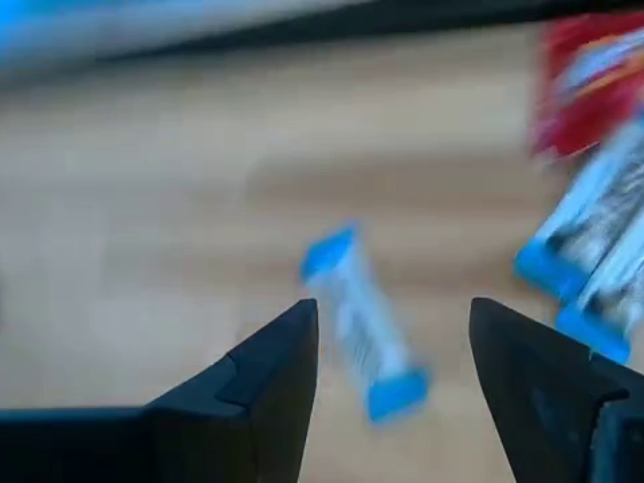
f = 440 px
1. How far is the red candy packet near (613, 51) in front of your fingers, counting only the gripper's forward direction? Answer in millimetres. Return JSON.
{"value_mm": 117}
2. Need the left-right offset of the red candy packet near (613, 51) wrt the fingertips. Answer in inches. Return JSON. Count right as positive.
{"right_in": 4.1}
